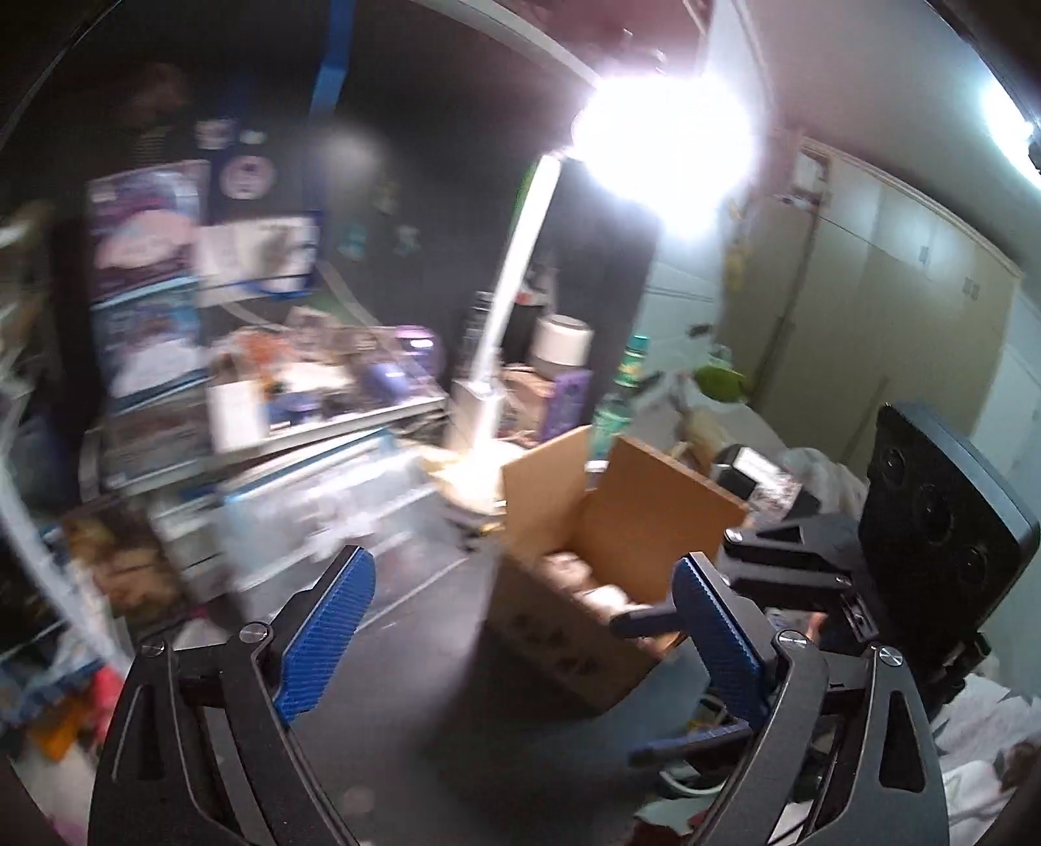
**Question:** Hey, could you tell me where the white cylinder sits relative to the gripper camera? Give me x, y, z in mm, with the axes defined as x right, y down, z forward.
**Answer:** [74, -169, 633]

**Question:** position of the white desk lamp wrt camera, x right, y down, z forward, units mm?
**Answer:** [-5, -201, 448]

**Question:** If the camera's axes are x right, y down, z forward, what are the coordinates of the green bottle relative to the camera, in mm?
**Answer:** [151, -83, 547]

